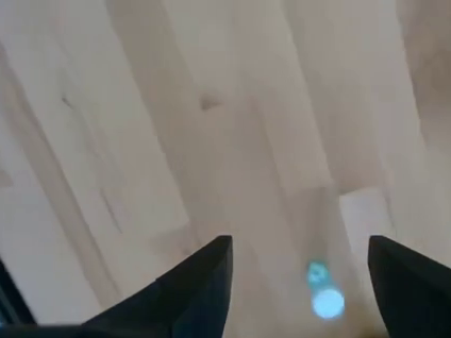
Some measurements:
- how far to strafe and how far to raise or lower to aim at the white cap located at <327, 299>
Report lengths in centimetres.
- Right by 4.3 cm; down by 18.1 cm.
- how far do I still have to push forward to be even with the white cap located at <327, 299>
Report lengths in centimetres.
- Approximately 20.1 cm.
